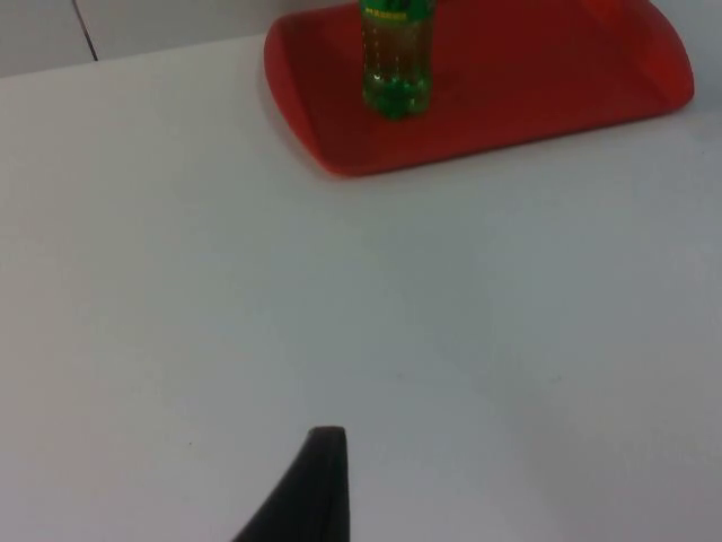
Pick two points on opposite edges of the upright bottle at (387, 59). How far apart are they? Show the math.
Actual size ≈ 5.8 cm
Edge pixels: (363, 59), (431, 59)
Apparent size = 431 - 363 = 68 px
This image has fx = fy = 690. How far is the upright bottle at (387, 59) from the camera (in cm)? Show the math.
Distance from the camera = focal length · actual size / apparent size = 690 · 5.8 / 68 = 58.9 cm
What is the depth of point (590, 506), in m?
0.401
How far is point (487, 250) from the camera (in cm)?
52.8
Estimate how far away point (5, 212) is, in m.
0.566
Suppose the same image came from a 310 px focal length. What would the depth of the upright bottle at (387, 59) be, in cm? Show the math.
Distance from the camera = focal length · actual size / apparent size = 310 · 5.8 / 68 = 26.4 cm
